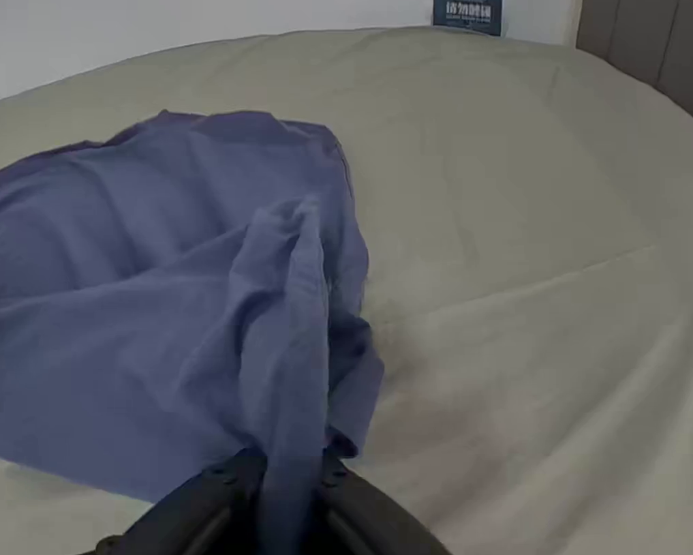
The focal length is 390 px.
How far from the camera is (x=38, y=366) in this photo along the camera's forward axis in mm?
163

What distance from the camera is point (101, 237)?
8.79 inches

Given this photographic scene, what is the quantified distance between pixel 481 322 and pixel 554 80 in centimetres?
49.4

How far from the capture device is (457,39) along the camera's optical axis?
0.653 m

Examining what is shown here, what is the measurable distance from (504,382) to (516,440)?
0.034 metres

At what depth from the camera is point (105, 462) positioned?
0.485 feet

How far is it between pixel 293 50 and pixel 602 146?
1.699 feet

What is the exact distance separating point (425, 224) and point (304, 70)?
14.78 inches

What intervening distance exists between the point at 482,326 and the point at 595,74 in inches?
24.18

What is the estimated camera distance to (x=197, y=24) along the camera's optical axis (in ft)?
2.398

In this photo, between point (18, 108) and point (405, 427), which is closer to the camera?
point (405, 427)

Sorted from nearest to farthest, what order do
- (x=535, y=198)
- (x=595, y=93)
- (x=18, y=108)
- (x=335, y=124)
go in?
(x=535, y=198) < (x=335, y=124) < (x=595, y=93) < (x=18, y=108)

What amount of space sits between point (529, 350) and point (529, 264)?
0.070 metres

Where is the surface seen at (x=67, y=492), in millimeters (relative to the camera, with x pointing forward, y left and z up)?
(144, 141, -114)

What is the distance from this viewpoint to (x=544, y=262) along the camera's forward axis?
0.854ft

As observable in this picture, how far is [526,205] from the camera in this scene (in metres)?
0.300

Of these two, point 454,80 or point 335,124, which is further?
point 454,80

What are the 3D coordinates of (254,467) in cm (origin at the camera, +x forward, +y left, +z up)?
(8.8, 2.2, -4.8)

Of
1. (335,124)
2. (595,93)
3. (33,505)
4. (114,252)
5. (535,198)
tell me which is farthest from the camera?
(595,93)

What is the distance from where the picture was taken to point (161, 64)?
2.070 ft

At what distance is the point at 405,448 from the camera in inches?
7.16

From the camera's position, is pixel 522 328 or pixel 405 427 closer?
pixel 405 427

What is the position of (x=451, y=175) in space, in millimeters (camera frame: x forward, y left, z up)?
(327, -93, 88)
